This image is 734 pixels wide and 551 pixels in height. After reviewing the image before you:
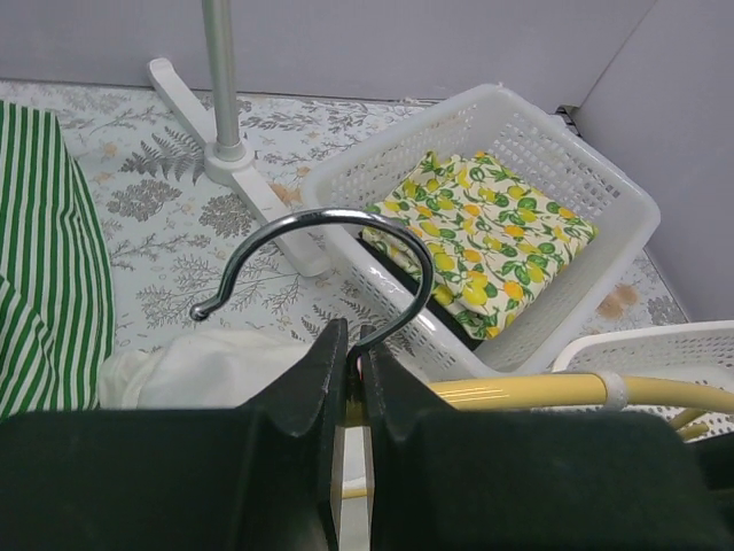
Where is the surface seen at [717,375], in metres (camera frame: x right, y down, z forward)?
(0.422, 0.113, 0.521)

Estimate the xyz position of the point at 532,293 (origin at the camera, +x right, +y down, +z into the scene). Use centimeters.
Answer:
(17.5, 1.4, 44.9)

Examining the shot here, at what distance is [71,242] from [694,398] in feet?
1.514

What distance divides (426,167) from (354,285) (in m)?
0.168

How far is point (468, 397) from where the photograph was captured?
0.144 meters

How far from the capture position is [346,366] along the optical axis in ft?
0.393

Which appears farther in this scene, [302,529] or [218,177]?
[218,177]

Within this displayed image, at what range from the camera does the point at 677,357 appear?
0.488 metres

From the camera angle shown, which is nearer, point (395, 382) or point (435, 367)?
point (395, 382)

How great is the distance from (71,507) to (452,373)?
415 millimetres

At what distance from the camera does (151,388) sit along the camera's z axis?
0.341m

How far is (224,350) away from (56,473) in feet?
1.185

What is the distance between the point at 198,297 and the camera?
1.440 ft

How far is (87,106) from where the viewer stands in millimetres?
541

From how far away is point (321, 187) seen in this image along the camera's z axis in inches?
16.41

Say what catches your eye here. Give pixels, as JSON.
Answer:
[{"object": "hanger", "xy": [522, 390]}]

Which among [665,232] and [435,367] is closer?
[435,367]

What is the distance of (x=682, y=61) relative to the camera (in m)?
0.615
